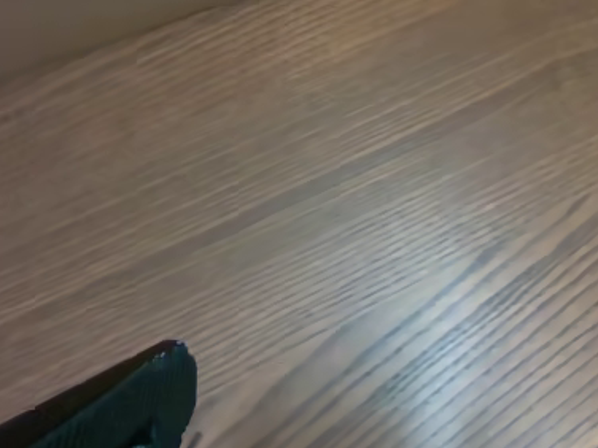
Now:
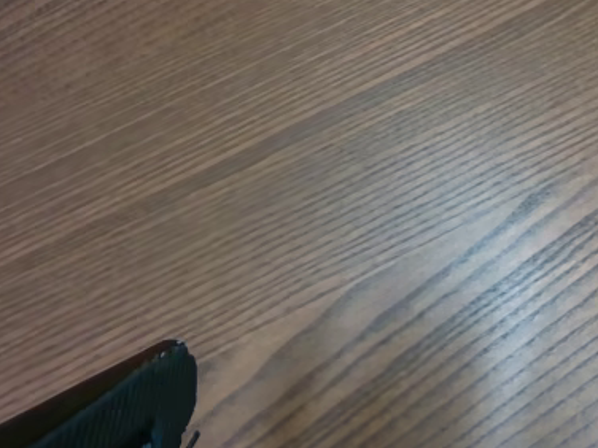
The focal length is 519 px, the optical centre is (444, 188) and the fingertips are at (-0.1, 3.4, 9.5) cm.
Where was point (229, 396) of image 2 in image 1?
[232, 426]
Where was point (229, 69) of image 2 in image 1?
[231, 143]
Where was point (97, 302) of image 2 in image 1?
[108, 348]
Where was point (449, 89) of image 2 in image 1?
[418, 163]
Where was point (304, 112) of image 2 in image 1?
[297, 180]
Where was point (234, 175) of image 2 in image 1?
[235, 234]
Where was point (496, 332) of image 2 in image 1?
[460, 364]
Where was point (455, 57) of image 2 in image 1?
[422, 137]
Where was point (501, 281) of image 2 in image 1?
[464, 321]
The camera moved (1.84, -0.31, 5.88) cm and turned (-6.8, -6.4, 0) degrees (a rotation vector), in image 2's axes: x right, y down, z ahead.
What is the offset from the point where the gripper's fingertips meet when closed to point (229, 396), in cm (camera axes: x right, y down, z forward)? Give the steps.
Same point in image 1: (232, 426)
Lens distortion: small
Corrected for the turn = (232, 426) rotated by (6.8, 6.4, 0) degrees = (305, 348)
Disparity in x = 305 − 229 = 76 px
Pixels from centre = 305 − 444 = -139 px
Depth = (focal length × move right − pixels from centre × move ahead) / disparity = (519 × 1.84 − (-139) × 5.88) / 76 = (954.96 − (-817.32)) / 76 = 1772.28 / 76 = 23.3 cm
Right of the camera = (x − centre x) × depth / focal length = (229 − 444) × 23.3 / 519 = -9.7 cm
Down from the camera = (y − centre y) × depth / focal length = (396 − 188) × 23.3 / 519 = 9.3 cm
Offset = (right, down, depth) − fingertips = (-9.7, 9.3, 23.3) − (-0.1, 3.4, 9.5) = (-9.6, 5.9, 13.8) cm
Between the fingers? no
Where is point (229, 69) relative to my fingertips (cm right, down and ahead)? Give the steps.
Same point in image 1: (231, 143)
Lens distortion: small
Corrected for the turn = (231, 143) rotated by (6.8, 6.4, 0) degrees = (293, 83)
Disparity in x = 293 − 229 = 64 px
Pixels from centre = 293 − 444 = -151 px
Depth = (focal length × move right − pixels from centre × move ahead) / disparity = (519 × 1.84 − (-151) × 5.88) / 64 = (954.96 − (-887.88)) / 64 = 1842.84 / 64 = 28.8 cm
Right of the camera = (x − centre x) × depth / focal length = (229 − 444) × 28.8 / 519 = -11.9 cm
Down from the camera = (y − centre y) × depth / focal length = (69 − 188) × 28.8 / 519 = -6.6 cm
Offset = (right, down, depth) − fingertips = (-11.9, -6.6, 28.8) − (-0.1, 3.4, 9.5) = (-11.8, -10.0, 19.3) cm
Between the fingers? no
